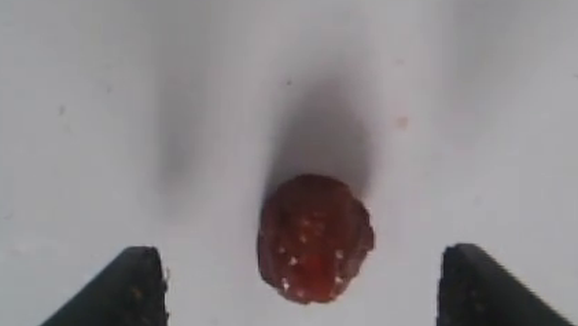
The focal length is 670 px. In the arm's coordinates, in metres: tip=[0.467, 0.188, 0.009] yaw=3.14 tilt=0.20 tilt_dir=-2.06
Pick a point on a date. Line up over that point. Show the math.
Date: at (313, 237)
Where the gripper would land: (303, 287)
Gap right in the picture ≈ 0.002 m
Gap up in the picture ≈ 0.009 m
Picture right, in the arm's axes = (cos(yaw), sin(yaw)) = (cos(3.14), sin(3.14)) = (-1.000, 0.002)
Picture up, in the arm's axes = (-sin(yaw), cos(yaw)) = (-0.002, -1.000)
Move = gap right × picture right + gap up × picture up = 0.002 × (-1.000, 0.002) + 0.009 × (-0.002, -1.000) = (-0.002, -0.009) m
Target = tip + move = (0.467, 0.188) + (-0.002, -0.009) = (0.465, 0.179) m
Length of the move = √((-0.002)² + (-0.009)²) = 0.009 m
Lined up before the move (within 0.02 m)? 0.009 < 0.02, so yes
